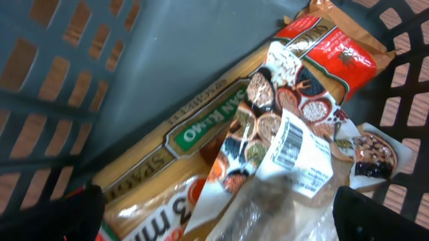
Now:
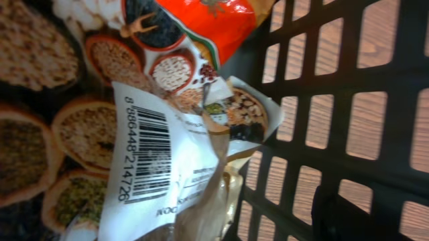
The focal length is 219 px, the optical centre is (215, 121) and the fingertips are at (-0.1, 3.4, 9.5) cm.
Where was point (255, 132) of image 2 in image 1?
[382, 170]
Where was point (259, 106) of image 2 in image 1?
[389, 148]
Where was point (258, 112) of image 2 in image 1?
[387, 153]
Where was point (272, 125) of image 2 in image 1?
[400, 164]
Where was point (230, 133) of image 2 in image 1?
[355, 166]
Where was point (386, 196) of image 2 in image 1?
out of view
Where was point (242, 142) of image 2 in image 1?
[368, 178]
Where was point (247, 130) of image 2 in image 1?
[374, 168]
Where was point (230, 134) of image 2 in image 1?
[356, 167]
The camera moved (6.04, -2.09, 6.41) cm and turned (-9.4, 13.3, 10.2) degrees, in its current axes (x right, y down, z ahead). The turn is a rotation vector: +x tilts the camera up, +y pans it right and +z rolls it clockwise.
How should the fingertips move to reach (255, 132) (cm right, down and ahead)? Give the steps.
Match in image 1: (382, 170)
Lens distortion: small
With the camera's turn undone = (382, 170) rotated by (9.4, -13.3, -10.2) degrees = (313, 108)
Parallax in x = 313 − 255 = 58 px
Pixels from centre = 313 − 215 = 98 px
Depth = (focal length × move right − pixels from centre × move ahead) / parallax = (219 × 6.04 − 98 × 6.41) / 58 = (1322.76 − 628.18) / 58 = 694.58 / 58 = 12.0 cm
Right of the camera = (x − centre x) × depth / focal length = (255 − 215) × 12.0 / 219 = 2.2 cm
Down from the camera = (y − centre y) × depth / focal length = (132 − 121) × 12.0 / 219 = 0.6 cm
From the fingertips = (right, down, depth) − fingertips = (2.2, 0.6, 12.0) − (-0.1, 3.4, 9.5) = (2.3, -2.8, 2.5) cm
Would the fingertips close on that exact spot? no
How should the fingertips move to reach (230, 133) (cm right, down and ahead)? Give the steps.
Match in image 1: (355, 166)
Lens distortion: small
With the camera's turn undone = (355, 166) rotated by (9.4, -13.3, -10.2) degrees = (293, 108)
Parallax in x = 293 − 230 = 63 px
Pixels from centre = 293 − 215 = 78 px
Depth = (focal length × move right − pixels from centre × move ahead) / parallax = (219 × 6.04 − 78 × 6.41) / 63 = (1322.76 − 499.98) / 63 = 822.78 / 63 = 13.1 cm
Right of the camera = (x − centre x) × depth / focal length = (230 − 215) × 13.1 / 219 = 0.9 cm
Down from the camera = (y − centre y) × depth / focal length = (133 − 121) × 13.1 / 219 = 0.7 cm
From the fingertips = (right, down, depth) − fingertips = (0.9, 0.7, 13.1) − (-0.1, 3.4, 9.5) = (1.0, -2.7, 3.6) cm
Would the fingertips close on that exact spot? no
